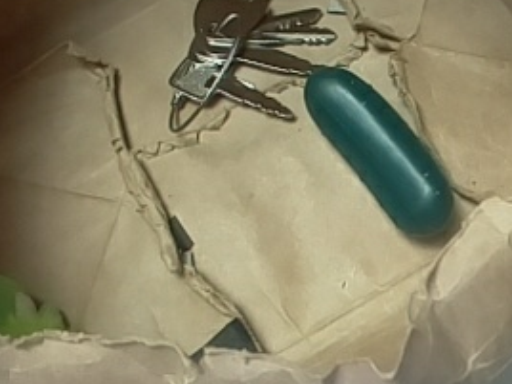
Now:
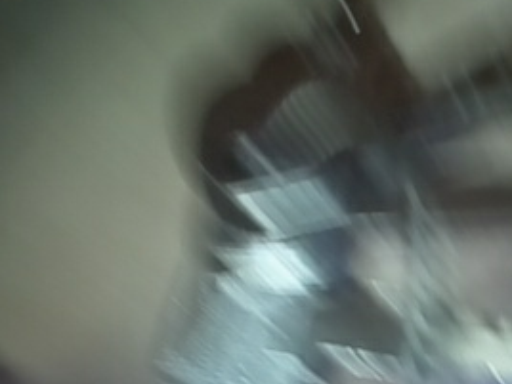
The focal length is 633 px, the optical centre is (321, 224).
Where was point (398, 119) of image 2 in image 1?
[260, 24]
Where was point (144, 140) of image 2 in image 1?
[172, 3]
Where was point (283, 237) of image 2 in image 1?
[209, 50]
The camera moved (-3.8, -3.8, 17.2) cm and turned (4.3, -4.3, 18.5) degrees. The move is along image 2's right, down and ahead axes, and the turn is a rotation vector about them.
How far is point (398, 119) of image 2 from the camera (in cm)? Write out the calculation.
Match in image 1: (260, 24)
Lens distortion: small
Corrected for the turn = (260, 24) rotated by (-4.3, 4.3, -18.5) degrees = (256, 97)
Shift in x = 256 − 398 = -142 px
Pixels from centre = 256 − 321 = -65 px
Depth = (focal length × move right − pixels from centre × move ahead) ÷ shift = (633 × (-3.8) − (-65) × 17.2) ÷ (-142) = (-2405.4 − (-1118)) ÷ (-142) = -1287.4 ÷ (-142) = 9.1 cm
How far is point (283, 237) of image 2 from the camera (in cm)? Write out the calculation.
Match in image 1: (209, 50)
Lens distortion: small
Corrected for the turn = (209, 50) rotated by (-4.3, 4.3, -18.5) degrees = (218, 137)
Shift in y = 137 − 237 = -100 px
Pixels from centre = 137 − 224 = -87 px
Depth = (focal length × move down − pixels from centre × move ahead) ÷ shift = (633 × (-3.8) − (-87) × 17.2) ÷ (-100) = (-2405.4 − (-1496.4)) ÷ (-100) = -909 ÷ (-100) = 9.1 cm
